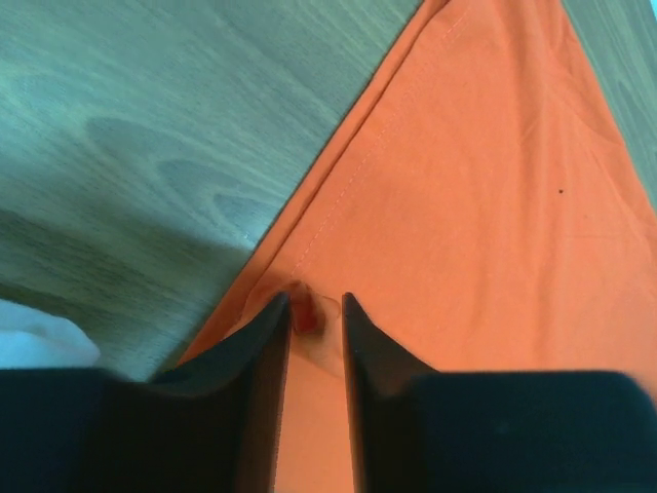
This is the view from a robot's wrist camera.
Input: Lateral offset direction of the wrinkled orange cloth @ [475, 200] relative to the TCP: left or right?
Output: For the wrinkled orange cloth @ [475, 200], it's right.
Input: Along the approach direction, how far is the wrinkled orange cloth @ [475, 200] past the fingertips? Measure in centimetres.
Output: The wrinkled orange cloth @ [475, 200]: 9.6 centimetres.
